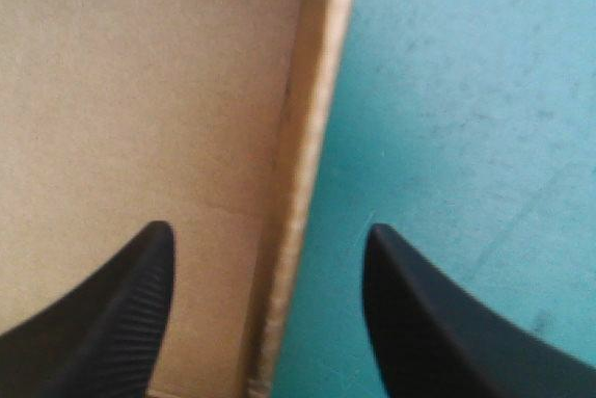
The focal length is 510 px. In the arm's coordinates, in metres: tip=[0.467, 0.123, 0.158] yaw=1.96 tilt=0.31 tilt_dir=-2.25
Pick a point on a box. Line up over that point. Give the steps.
Box: pixel (129, 78)
Going straight down, the gripper lands at: (293, 193)
Error right in the image ≈ -0.062 m
Error up in the image ≈ 0.041 m
Image right, in the arm's axes = (cos(yaw), sin(yaw)) = (cos(1.96), sin(1.96)) = (-0.379, 0.925)
Image up, in the arm's axes = (-sin(yaw), cos(yaw)) = (-0.925, -0.379)
Move = error right × image right + error up × image up = -0.062 × (-0.379, 0.925) + 0.041 × (-0.925, -0.379) = (-0.014, -0.073) m
New position = tip + move = (0.467, 0.123) + (-0.014, -0.073) = (0.453, 0.050) m
Distance to move = √((-0.014)² + (-0.073)²) = 0.074 m
Lined up before moving (within 0.02 m)? 0.074 ≥ 0.02, so no
